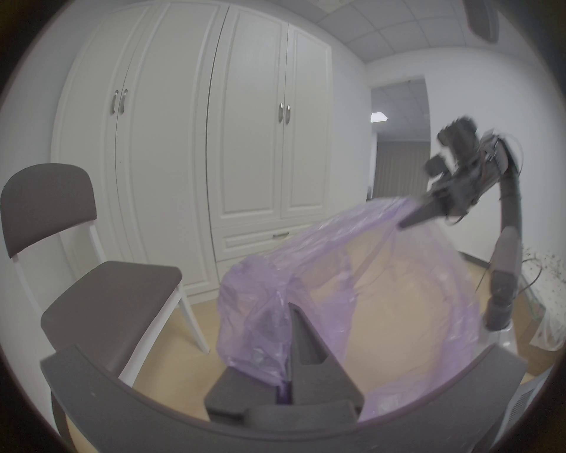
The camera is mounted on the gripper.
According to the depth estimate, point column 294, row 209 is 94.4 centimeters from the camera.
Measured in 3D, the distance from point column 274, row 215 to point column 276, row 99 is 64.6 centimeters.
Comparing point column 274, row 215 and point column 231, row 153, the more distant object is point column 274, row 215.
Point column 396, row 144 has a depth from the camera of 442.0 centimeters.
